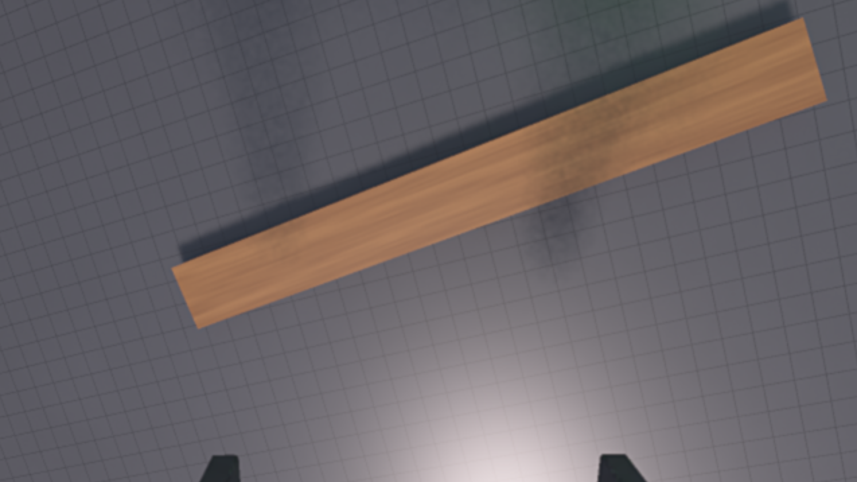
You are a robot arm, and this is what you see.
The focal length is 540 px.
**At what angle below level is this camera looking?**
81°

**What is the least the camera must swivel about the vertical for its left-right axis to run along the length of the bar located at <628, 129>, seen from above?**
21°

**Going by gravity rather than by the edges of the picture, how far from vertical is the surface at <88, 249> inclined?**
90°

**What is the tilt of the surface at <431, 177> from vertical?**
90°

